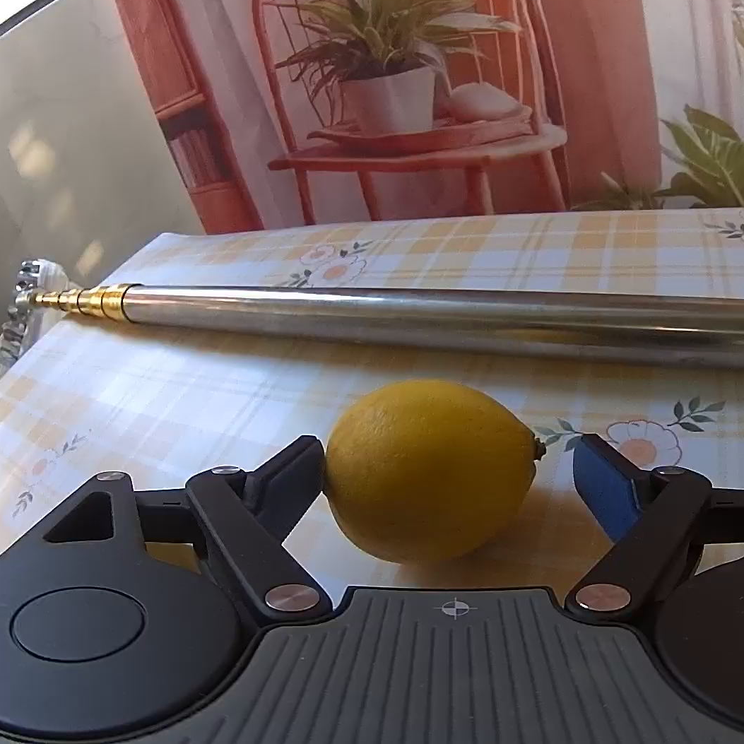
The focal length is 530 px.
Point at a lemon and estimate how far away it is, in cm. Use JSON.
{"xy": [431, 469], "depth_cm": 13.0}
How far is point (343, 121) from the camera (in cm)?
68.6
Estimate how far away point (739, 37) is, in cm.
41.3
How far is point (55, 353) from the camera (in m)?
0.36
